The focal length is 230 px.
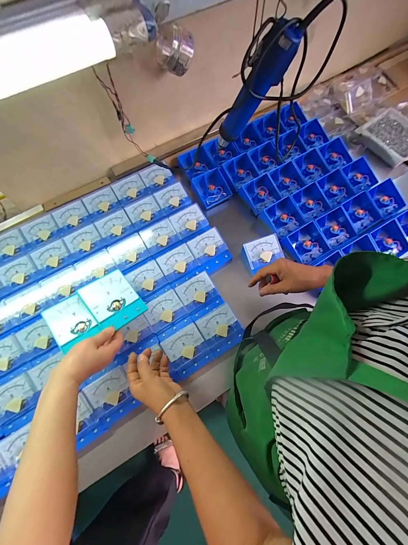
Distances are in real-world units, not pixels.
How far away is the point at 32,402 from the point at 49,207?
19.63 inches

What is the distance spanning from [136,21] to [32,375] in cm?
61.8

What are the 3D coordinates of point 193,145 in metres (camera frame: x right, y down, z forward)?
(-0.032, -0.393, 0.719)

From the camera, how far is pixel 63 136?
0.57 m

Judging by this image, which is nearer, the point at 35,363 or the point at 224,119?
the point at 224,119

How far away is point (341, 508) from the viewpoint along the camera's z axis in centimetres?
13.7

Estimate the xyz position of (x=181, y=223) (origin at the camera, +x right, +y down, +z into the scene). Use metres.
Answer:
(-0.063, -0.135, 0.639)

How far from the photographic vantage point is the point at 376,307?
224 millimetres

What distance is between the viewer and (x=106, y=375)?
0.49 meters

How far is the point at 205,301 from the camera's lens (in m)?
0.56

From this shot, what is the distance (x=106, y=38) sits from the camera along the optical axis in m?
0.23

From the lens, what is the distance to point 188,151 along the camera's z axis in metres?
0.71

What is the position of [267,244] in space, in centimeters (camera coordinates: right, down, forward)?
(16.3, -7.3, 60.1)

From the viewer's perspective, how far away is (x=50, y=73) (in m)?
0.22

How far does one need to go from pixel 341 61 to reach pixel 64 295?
1.13 metres

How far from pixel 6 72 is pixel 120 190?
467mm

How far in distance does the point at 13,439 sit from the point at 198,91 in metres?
0.93

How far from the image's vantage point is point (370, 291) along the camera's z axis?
0.731 ft

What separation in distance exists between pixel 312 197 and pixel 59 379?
0.74 meters

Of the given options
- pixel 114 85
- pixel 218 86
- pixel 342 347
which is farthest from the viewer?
pixel 218 86

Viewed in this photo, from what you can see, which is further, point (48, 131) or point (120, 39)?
point (48, 131)

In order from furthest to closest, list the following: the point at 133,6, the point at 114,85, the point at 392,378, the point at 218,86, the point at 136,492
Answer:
the point at 136,492 → the point at 218,86 → the point at 114,85 → the point at 133,6 → the point at 392,378

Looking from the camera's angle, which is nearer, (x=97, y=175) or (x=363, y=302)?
(x=363, y=302)
